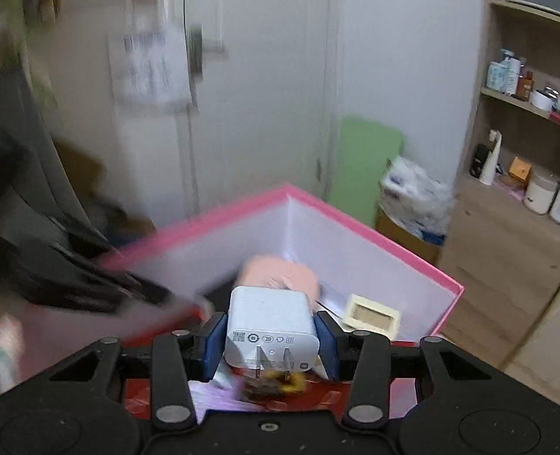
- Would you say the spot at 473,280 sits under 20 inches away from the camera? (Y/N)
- N
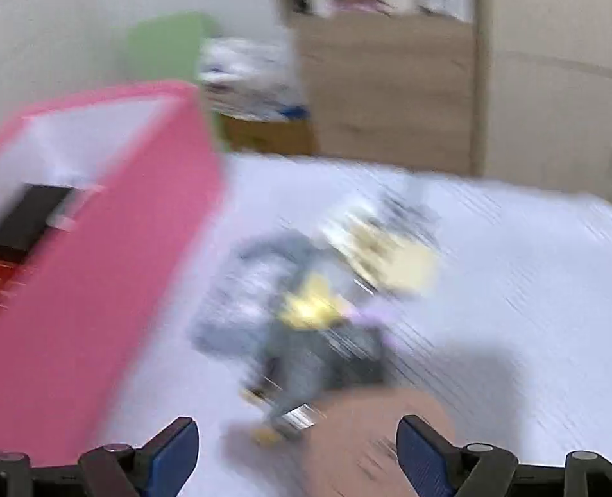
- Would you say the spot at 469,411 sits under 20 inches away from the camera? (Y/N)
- Y
